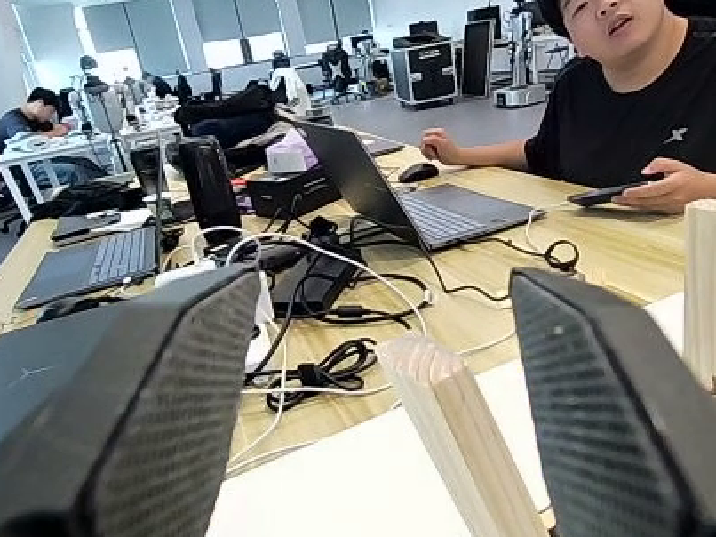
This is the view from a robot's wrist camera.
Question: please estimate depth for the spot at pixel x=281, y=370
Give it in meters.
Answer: 0.628 meters, roughly.

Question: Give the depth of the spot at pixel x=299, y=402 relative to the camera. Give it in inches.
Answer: That's 22.5 inches.

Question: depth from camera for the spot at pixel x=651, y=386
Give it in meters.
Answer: Depth: 0.060 meters.

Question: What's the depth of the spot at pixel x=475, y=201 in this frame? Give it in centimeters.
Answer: Roughly 108.7 centimeters from the viewpoint.

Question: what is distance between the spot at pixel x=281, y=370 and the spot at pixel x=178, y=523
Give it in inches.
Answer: Roughly 22.2 inches.

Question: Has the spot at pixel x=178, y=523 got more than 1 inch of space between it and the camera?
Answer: yep

